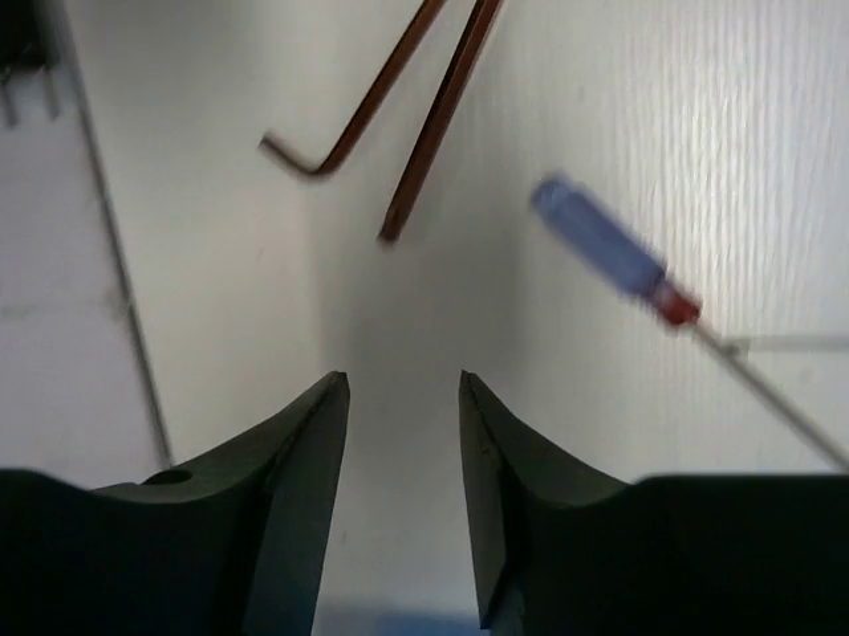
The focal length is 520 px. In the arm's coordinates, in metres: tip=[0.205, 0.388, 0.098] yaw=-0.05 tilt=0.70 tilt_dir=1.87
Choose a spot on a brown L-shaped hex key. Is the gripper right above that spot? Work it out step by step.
Brown L-shaped hex key: at (395, 208)
Spot straight below the gripper: (459, 324)
Error right in the image ≈ -0.026 m
Error up in the image ≈ 0.049 m
Image right, in the arm's axes = (cos(yaw), sin(yaw)) = (cos(-0.05), sin(-0.05)) = (0.999, -0.050)
Image up, in the arm's axes = (-sin(yaw), cos(yaw)) = (0.050, 0.999)
Move = error right * image right + error up * image up = -0.026 * (0.999, -0.050) + 0.049 * (0.050, 0.999) = (-0.024, 0.050) m
New position = tip + move = (0.205, 0.388) + (-0.024, 0.050) = (0.181, 0.438) m
Distance to move = sqrt((-0.024)^2 + 0.050^2) = 0.055 m
Lined up (within 0.02 m)? 0.055 >= 0.02, so no
